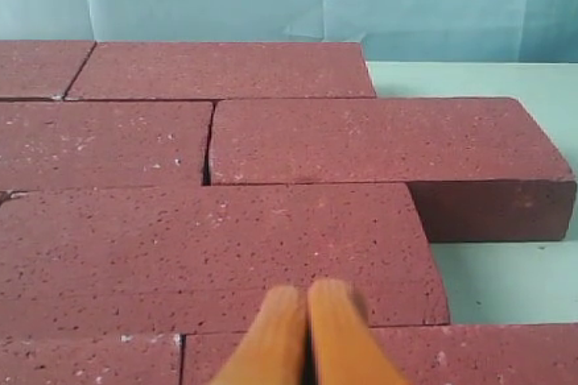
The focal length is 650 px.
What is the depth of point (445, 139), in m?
0.451
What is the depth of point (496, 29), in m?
0.731
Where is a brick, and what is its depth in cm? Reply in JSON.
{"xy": [487, 177], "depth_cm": 41.2}
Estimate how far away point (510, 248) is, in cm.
43.2
